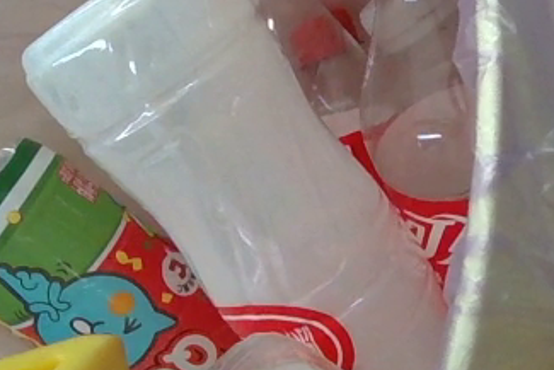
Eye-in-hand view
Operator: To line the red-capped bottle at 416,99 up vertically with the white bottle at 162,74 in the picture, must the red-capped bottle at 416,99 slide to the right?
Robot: no
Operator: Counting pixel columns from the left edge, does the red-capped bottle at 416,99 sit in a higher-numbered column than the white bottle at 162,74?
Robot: yes
